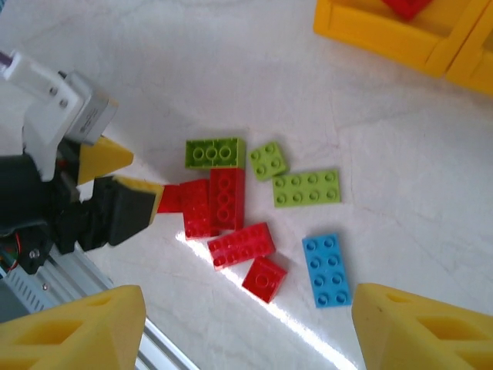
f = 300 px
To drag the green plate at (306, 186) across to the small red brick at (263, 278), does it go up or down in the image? down
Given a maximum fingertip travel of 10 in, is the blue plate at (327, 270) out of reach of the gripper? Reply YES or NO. NO
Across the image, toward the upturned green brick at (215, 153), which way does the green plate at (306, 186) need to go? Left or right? left
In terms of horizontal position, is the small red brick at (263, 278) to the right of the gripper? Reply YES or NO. YES
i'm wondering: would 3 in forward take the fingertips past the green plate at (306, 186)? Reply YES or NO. NO
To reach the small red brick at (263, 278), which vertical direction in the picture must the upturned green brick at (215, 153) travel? down
